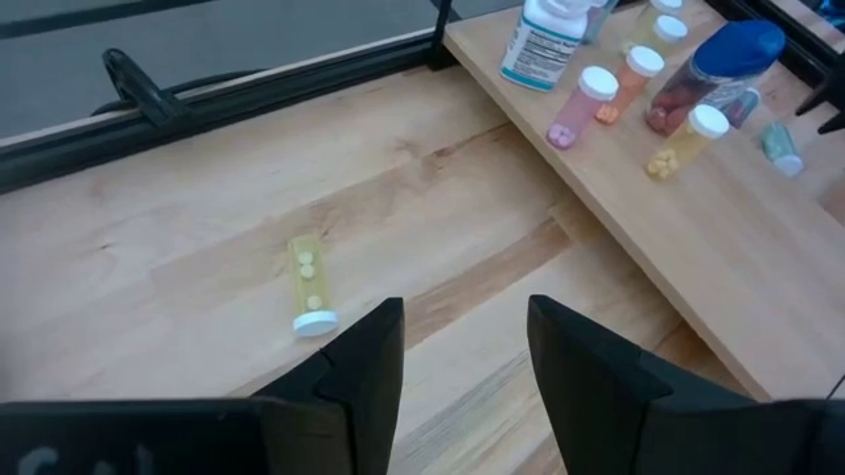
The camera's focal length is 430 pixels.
(1) If this photo were flipped upside down, would the yellow vial @ (308, 280) appear above the white labelled bottle @ (544, 38)?
a: no b: yes
Solution: b: yes
(2) Suppose the frame gets spun around a half turn. Would the white labelled bottle @ (544, 38) then be to the right or left of the yellow vial @ (308, 280)?
a: left b: right
Solution: a: left
(3) If a sideways scanning beam hits the yellow vial @ (308, 280) after the blue-capped bottle @ (720, 73), is it travelling toward the left or right?
a: left b: right
Solution: a: left
(4) Suppose the white labelled bottle @ (544, 38) is centered in the frame; which way should the camera turn to center the blue-capped bottle @ (720, 73) instead, right or left?
a: left b: right
Solution: b: right
(5) If a printer prints this photo starting from its top edge, which of the yellow vial @ (308, 280) or the white labelled bottle @ (544, 38) gets printed first?
a: the white labelled bottle b: the yellow vial
Solution: a: the white labelled bottle
